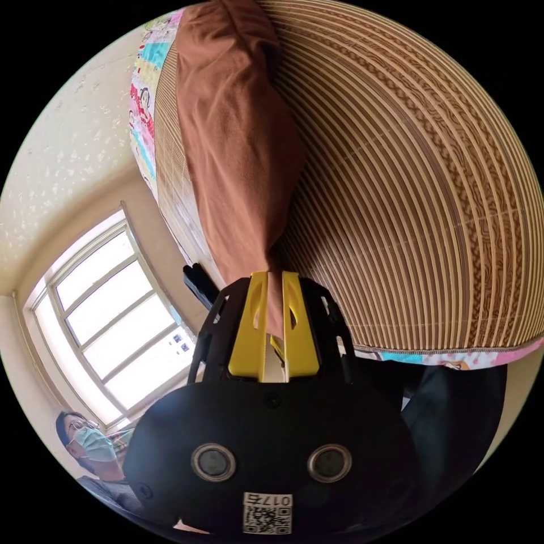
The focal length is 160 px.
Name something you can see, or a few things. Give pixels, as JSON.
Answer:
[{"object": "window", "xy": [113, 317]}, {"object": "masked person", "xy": [85, 445]}, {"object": "pants", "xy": [238, 147]}, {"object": "printed patterned sheet", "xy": [143, 96]}, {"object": "woven striped mat", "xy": [408, 198]}]

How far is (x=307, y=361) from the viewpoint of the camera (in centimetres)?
6.1

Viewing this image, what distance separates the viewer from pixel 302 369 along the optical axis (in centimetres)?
5.9
